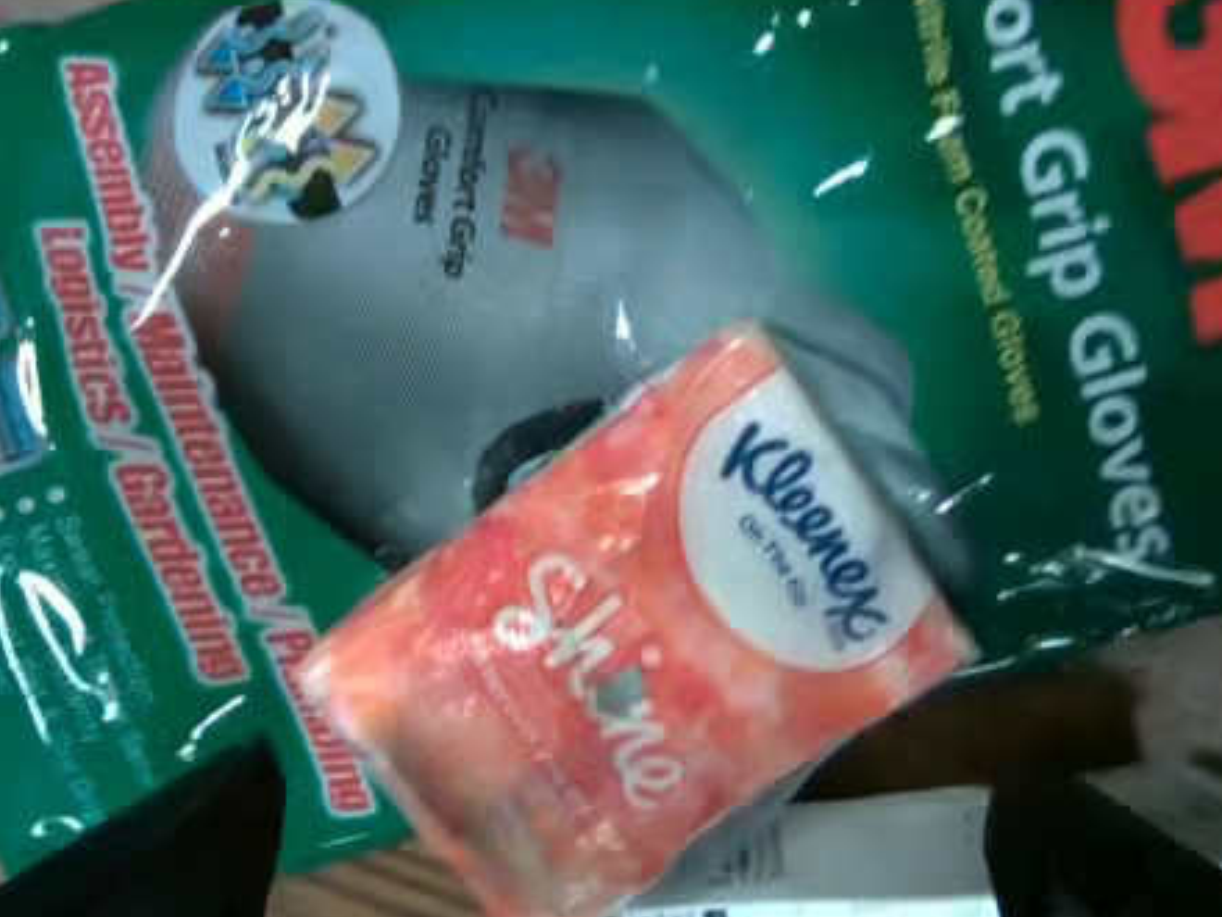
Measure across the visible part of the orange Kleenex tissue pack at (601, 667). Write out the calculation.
Physical span ≈ 7.2 cm
Opposite edges: (404, 808), (865, 479)
Span in the image = sqrt((865 - 404)^2 + (808 - 479)^2) = 566 px
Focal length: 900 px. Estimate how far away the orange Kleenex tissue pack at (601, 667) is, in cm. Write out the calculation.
Depth = focal length * physical span / span in the image = 900 * 7.2 / 566 = 11.4 cm
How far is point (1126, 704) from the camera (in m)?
0.159
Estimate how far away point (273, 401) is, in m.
0.128
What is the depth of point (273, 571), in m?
0.131
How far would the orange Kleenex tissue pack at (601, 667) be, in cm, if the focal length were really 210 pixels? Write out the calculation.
Depth = focal length * physical span / span in the image = 210 * 7.2 / 566 = 2.7 cm
